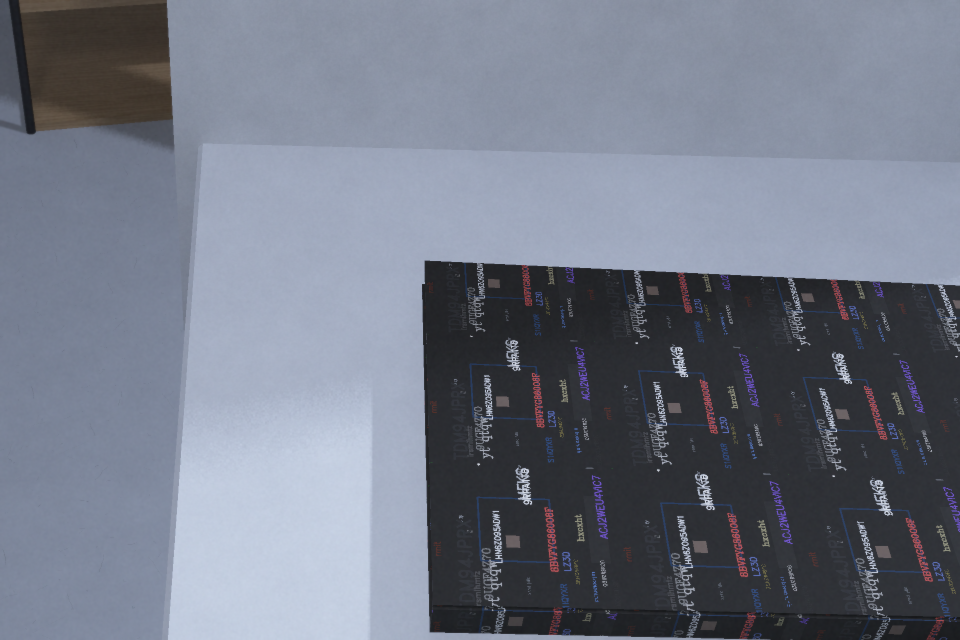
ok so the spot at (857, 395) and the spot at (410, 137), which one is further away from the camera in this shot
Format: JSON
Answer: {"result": "spot at (410, 137)"}
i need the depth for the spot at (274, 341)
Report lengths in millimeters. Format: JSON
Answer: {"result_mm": 551}
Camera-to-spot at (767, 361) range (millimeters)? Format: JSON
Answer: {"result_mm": 550}
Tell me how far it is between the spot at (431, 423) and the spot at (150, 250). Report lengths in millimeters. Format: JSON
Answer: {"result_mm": 1160}
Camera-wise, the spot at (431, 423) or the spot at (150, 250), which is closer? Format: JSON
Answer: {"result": "spot at (431, 423)"}
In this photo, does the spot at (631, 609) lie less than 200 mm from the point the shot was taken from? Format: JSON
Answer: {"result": false}
